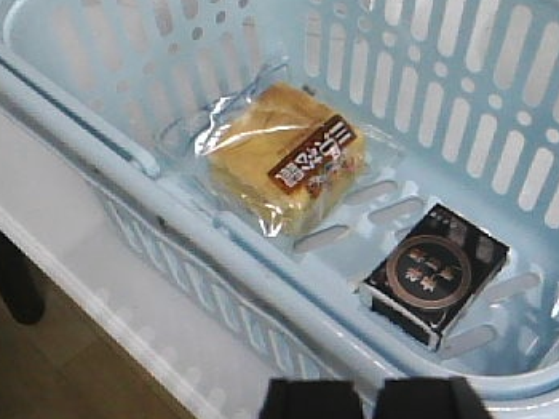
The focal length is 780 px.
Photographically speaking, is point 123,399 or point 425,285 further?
point 123,399

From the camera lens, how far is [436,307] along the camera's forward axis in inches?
16.70

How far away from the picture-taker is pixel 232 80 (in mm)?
516

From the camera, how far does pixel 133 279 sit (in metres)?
0.485

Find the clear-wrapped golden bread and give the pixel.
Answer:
(281, 160)

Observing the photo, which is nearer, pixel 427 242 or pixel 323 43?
pixel 427 242

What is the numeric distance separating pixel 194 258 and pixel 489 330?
22.0 centimetres

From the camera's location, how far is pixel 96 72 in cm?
42.8

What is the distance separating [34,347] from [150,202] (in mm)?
1091

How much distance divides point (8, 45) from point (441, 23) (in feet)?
0.717

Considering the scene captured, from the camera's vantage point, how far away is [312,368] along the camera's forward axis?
1.248 feet

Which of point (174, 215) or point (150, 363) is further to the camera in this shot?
point (150, 363)

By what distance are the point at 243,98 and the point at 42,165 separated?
139mm

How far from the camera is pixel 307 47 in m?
0.521

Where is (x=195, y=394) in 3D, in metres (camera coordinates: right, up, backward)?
(-0.046, -0.102, -0.442)

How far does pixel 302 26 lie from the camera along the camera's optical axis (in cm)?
50.9

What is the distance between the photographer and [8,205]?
0.521 m

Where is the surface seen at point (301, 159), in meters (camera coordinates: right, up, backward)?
(0.013, 0.029, -0.458)
